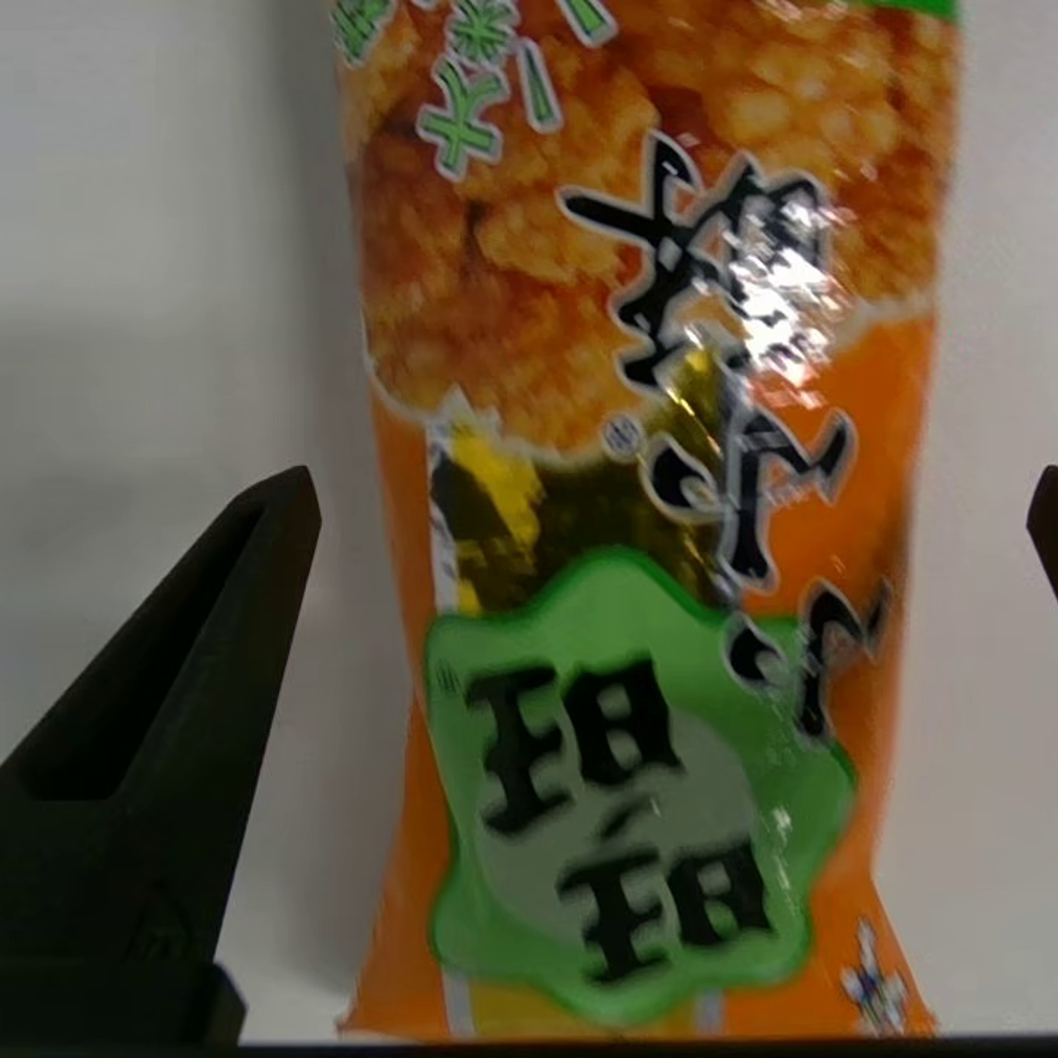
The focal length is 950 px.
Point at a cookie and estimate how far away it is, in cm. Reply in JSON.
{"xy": [660, 516], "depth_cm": 12.5}
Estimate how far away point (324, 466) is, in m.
0.173
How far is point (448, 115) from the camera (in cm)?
11.9
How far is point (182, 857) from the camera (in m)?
0.081
